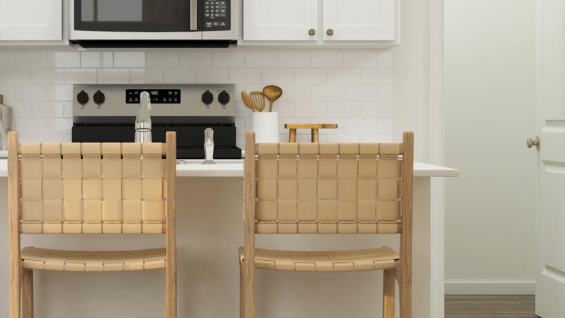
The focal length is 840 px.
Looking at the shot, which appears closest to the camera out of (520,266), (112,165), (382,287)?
(112,165)

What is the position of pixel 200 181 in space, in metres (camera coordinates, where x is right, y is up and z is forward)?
(-0.26, -0.07, 2.62)

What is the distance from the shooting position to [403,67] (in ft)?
14.6

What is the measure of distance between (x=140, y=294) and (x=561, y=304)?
9.57 ft

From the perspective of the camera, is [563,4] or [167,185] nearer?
[167,185]

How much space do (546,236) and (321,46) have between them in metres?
1.78

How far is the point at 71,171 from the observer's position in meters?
2.22

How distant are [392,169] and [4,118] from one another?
2.49m

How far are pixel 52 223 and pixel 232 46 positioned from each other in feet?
7.50

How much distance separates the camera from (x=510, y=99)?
5670mm

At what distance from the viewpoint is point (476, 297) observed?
562cm

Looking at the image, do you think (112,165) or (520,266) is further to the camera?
(520,266)

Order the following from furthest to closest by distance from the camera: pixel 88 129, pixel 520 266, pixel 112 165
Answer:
1. pixel 520 266
2. pixel 88 129
3. pixel 112 165

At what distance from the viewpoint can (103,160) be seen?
221 cm

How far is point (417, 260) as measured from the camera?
2734 mm

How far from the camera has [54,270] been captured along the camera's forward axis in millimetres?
2290

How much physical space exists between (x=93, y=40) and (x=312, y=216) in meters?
2.06

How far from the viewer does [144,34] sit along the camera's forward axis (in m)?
3.99

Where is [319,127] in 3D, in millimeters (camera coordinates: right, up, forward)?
(173, 156, 4204)

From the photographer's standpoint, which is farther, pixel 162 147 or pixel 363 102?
pixel 363 102

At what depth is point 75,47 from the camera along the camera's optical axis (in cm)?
422

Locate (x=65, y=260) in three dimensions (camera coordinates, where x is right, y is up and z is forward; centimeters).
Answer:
(-59, -28, 226)

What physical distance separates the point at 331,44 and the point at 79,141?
1358mm
